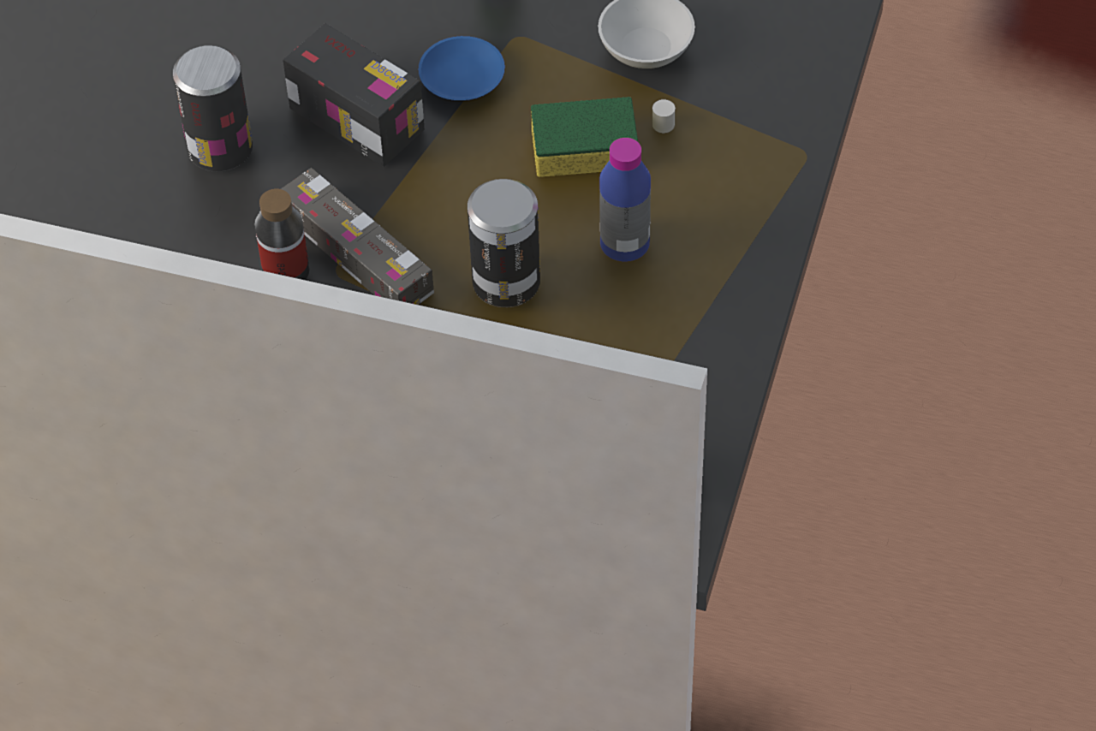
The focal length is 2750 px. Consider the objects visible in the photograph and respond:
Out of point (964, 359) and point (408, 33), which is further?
point (964, 359)

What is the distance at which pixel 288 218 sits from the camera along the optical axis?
102.48 inches

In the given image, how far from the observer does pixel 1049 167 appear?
3.796 meters

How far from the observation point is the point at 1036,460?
11.510 feet

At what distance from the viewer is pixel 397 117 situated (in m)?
2.728

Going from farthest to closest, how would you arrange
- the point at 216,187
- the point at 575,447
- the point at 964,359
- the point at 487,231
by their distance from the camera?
the point at 964,359 → the point at 216,187 → the point at 487,231 → the point at 575,447

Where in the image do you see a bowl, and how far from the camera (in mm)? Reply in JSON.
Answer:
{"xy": [646, 31], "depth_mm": 2856}

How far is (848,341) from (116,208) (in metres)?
1.222

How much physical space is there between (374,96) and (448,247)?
0.553 feet

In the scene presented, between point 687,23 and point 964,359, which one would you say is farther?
point 964,359

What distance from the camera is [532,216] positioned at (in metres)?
2.563

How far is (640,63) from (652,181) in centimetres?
13.6

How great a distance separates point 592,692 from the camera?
7.957 ft

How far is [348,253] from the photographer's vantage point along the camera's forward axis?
2.651m

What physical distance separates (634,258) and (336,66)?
35.7cm

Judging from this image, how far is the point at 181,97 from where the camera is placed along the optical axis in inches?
105.47

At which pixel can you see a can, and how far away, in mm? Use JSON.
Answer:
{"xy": [504, 242], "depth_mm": 2565}

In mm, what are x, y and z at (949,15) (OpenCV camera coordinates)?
(580, -505, 3968)

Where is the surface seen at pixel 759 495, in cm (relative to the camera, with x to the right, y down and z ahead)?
(26.9, 16.5, 348.6)
